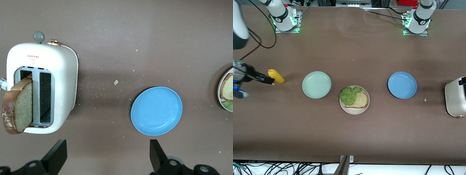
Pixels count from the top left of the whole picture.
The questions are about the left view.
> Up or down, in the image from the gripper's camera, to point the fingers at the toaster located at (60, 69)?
up
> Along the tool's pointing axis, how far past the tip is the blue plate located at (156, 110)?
37.5 cm
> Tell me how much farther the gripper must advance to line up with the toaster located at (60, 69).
16.4 cm
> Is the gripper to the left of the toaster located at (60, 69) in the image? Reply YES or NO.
NO
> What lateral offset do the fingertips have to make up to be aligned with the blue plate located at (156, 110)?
16.0 cm to the right
